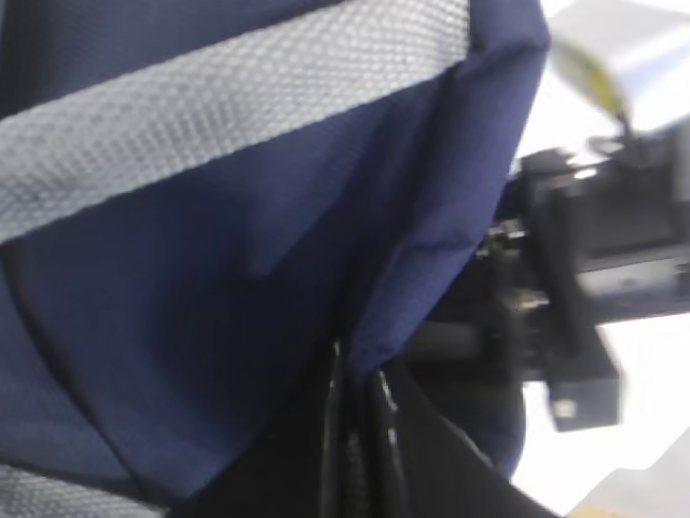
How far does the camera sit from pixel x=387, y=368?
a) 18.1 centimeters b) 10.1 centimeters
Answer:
b)
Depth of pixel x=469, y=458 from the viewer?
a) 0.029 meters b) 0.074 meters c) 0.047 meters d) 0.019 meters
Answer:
b)
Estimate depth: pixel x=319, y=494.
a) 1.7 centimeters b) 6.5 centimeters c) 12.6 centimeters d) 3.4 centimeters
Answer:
b)
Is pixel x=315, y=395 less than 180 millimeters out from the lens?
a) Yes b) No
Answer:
a)
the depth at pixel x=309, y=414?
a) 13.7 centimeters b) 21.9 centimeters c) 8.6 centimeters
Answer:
c)
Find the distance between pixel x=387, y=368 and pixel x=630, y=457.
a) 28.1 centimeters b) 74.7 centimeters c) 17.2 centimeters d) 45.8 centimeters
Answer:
d)
